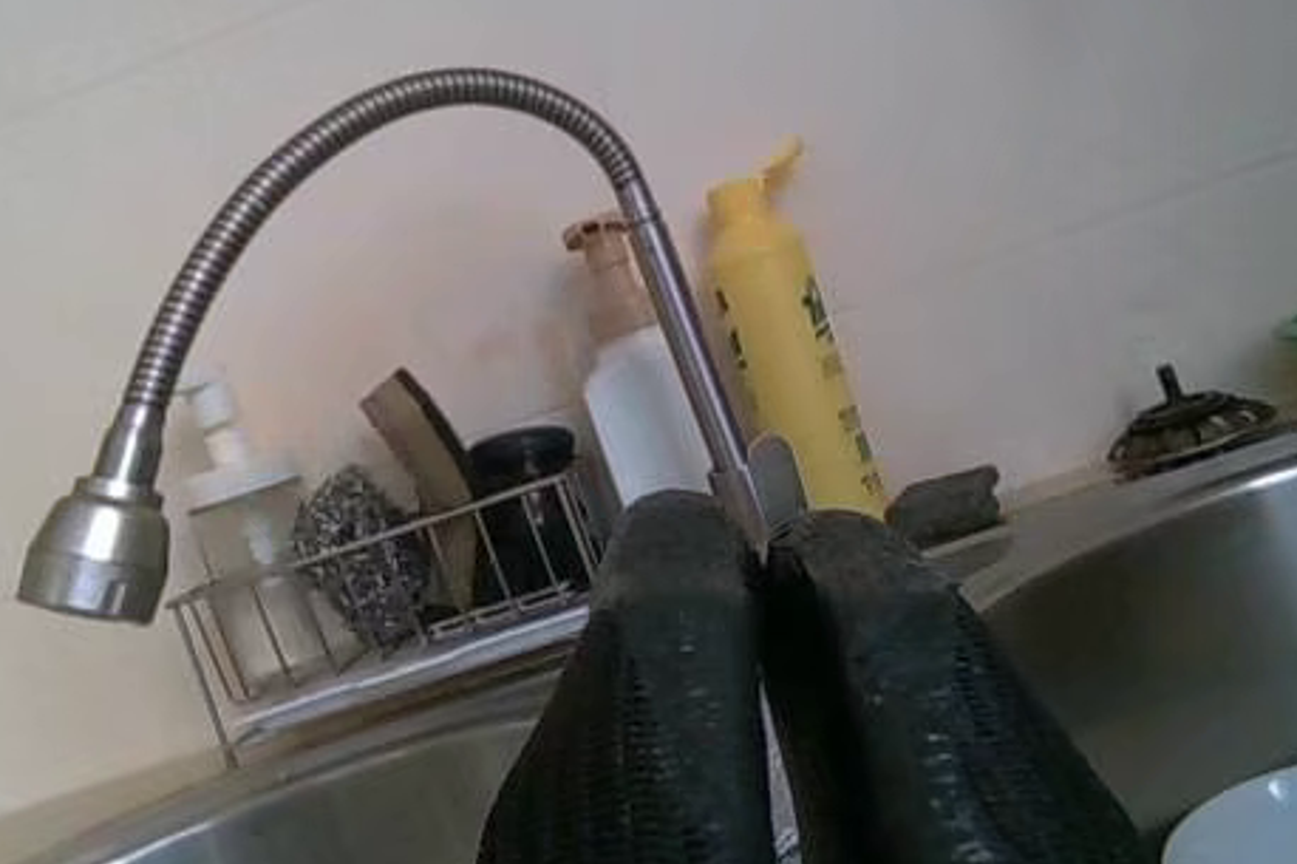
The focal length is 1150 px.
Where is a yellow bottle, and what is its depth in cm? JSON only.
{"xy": [771, 301], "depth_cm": 53.2}
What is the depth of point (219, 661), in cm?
56.3
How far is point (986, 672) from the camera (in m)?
0.069
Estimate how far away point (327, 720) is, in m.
0.503
